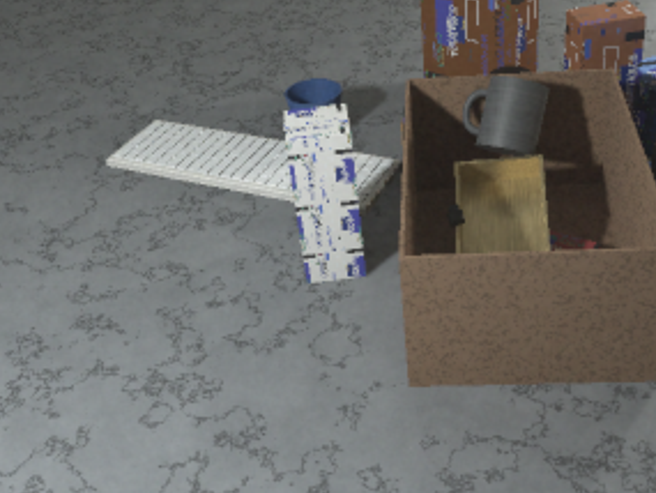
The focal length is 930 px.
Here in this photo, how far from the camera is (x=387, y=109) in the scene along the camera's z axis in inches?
58.30

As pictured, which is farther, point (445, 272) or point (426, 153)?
point (426, 153)

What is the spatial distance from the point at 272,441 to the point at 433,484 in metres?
0.172

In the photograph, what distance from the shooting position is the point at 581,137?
120.3cm

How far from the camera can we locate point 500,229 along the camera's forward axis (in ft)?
3.656

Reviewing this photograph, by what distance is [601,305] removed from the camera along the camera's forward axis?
2.919 feet

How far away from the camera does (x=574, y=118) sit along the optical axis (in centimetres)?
118.8

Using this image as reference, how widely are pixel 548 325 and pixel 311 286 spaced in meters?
0.327

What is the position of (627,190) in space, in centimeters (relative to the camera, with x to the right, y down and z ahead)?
(34.8, -6.6, 106.2)

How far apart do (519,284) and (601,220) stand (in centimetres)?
34.3

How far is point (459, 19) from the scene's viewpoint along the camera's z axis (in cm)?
139.6

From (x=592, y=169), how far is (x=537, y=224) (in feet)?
0.586

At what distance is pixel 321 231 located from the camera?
3.588 ft

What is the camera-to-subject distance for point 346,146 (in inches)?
40.51

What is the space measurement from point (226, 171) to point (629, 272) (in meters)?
0.657

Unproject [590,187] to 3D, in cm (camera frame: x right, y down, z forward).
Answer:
(35.4, -7.9, 123.6)

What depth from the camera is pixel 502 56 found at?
1.376 meters

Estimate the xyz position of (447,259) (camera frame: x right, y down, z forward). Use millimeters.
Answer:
(114, 12, 873)

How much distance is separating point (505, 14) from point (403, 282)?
0.605m
